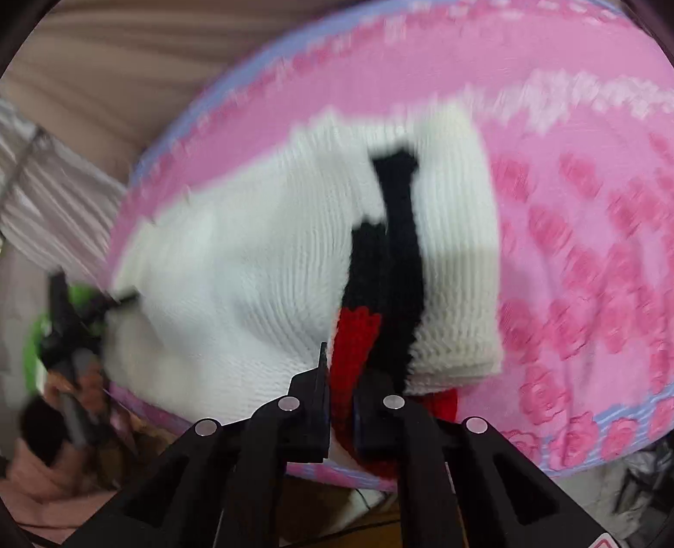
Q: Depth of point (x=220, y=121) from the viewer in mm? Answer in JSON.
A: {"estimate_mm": 393}
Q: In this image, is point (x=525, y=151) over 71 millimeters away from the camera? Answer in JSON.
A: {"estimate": true}
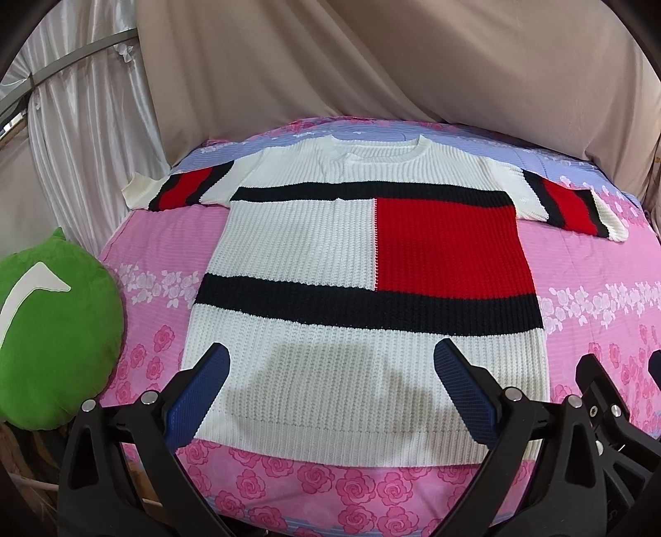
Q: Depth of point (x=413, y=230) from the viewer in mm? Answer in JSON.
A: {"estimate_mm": 307}
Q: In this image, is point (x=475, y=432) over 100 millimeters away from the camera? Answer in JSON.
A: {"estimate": false}
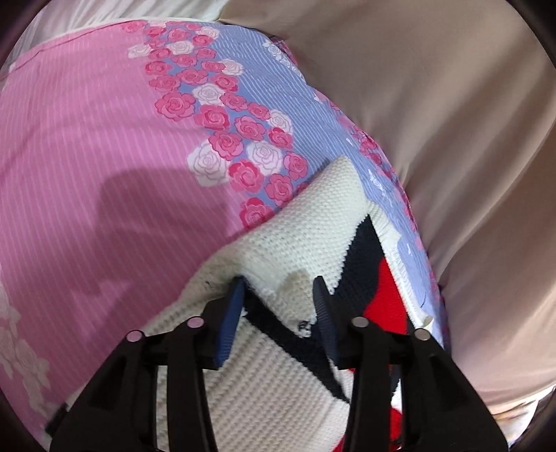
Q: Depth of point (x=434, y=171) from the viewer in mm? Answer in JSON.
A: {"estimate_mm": 325}
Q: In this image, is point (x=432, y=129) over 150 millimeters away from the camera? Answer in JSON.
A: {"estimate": true}
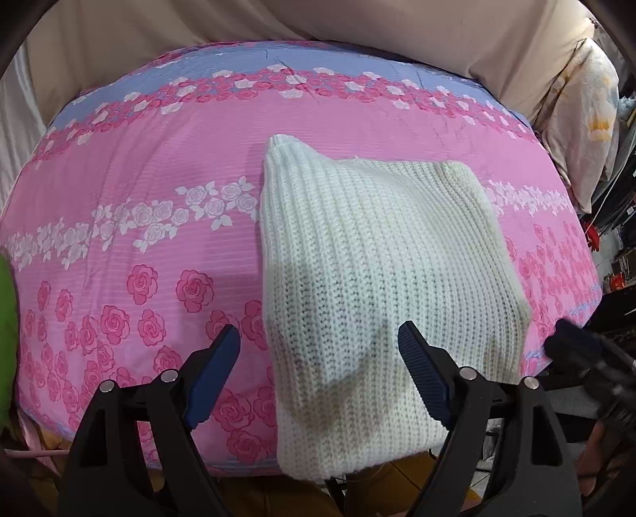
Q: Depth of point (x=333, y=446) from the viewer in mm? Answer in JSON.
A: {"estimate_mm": 118}
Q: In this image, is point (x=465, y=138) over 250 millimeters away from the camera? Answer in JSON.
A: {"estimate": true}
